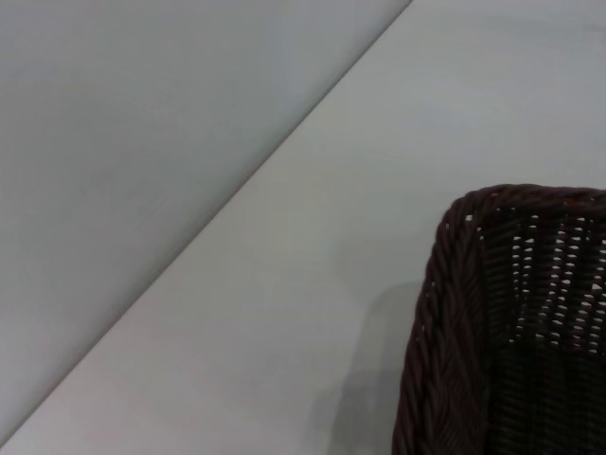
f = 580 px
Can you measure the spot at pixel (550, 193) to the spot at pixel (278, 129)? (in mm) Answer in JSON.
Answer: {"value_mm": 253}
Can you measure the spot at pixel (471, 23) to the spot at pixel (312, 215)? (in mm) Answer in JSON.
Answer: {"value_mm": 299}
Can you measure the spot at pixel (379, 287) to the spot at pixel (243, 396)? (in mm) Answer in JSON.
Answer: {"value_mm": 116}
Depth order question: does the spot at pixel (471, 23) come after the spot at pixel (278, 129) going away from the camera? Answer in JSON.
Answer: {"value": true}
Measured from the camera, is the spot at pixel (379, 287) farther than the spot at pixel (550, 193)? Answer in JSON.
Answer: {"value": true}
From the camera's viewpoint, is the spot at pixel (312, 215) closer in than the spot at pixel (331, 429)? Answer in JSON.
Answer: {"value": false}
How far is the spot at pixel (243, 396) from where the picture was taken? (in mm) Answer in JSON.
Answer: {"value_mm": 353}
